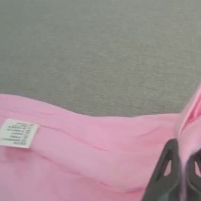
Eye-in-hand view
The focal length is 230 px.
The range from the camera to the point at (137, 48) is 11 in.
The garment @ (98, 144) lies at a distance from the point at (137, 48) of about 5 in.
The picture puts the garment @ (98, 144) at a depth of 8 in.
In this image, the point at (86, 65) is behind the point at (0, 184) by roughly 4 in.
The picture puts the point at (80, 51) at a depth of 12 in.
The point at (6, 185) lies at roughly 8 in from the camera.
